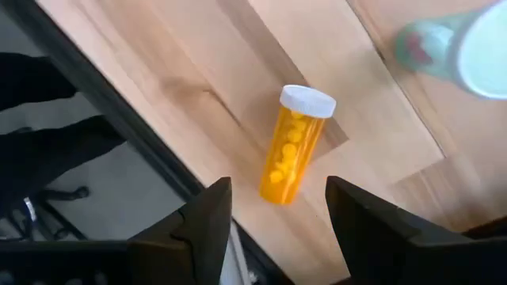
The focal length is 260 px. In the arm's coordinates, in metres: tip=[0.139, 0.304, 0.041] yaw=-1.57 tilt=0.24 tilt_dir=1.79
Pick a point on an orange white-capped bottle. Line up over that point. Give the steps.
Orange white-capped bottle: pixel (289, 146)
Going straight down, the gripper lands at: (290, 160)
Error right in the picture ~ -0.001 m
Error up in the picture ~ 0.008 m
Picture right, in the arm's axes = (cos(yaw), sin(yaw)) = (cos(-1.57), sin(-1.57)) = (0.001, -1.000)
Picture up, in the arm's axes = (-sin(yaw), cos(yaw)) = (1.000, 0.001)
Move = error right * picture right + error up * picture up = -0.001 * (0.001, -1.000) + 0.008 * (1.000, 0.001) = (0.008, 0.001) m
Goal = tip + move = (0.139, 0.304) + (0.008, 0.001) = (0.147, 0.305) m
Length of the move = sqrt(0.008**2 + 0.001**2) = 0.008 m
Lined up before the move (within 0.02 m)? 0.008 < 0.02, so yes
